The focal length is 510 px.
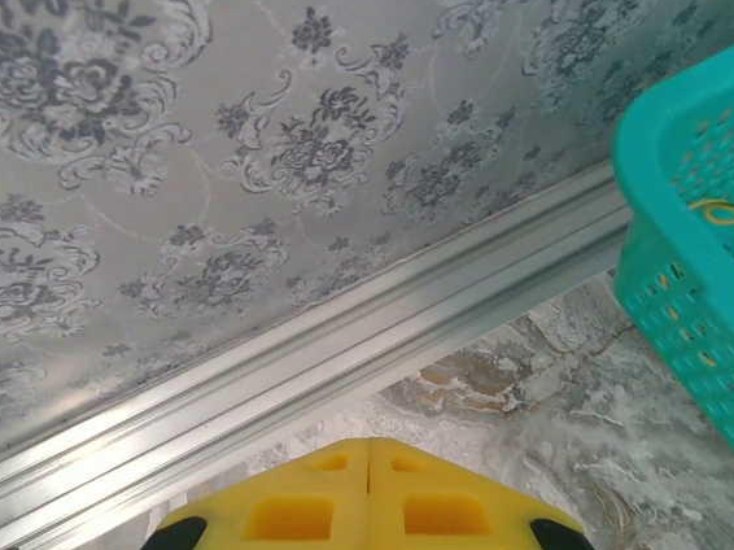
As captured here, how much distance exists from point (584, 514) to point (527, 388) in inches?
2.21

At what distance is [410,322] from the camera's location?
250 millimetres

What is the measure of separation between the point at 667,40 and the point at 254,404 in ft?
0.834

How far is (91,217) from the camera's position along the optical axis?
150 millimetres

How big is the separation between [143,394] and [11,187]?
14.1 cm

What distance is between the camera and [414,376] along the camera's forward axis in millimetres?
238

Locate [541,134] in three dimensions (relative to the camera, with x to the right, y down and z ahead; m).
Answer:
(0.087, -0.070, 0.253)

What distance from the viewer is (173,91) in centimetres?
12.7

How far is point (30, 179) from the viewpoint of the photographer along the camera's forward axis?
0.418ft

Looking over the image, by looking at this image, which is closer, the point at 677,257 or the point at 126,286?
the point at 677,257

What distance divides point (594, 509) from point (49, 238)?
23.0 centimetres

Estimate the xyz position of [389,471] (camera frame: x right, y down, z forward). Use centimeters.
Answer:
(0.3, 3.0, 7.6)

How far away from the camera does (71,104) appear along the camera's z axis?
11.6 cm

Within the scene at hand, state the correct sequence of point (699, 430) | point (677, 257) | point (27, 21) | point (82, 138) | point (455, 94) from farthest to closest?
point (699, 430) > point (455, 94) > point (677, 257) > point (82, 138) > point (27, 21)

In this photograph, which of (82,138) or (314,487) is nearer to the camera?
(314,487)

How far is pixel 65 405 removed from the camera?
9.71 inches

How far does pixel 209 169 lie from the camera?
15.7 centimetres
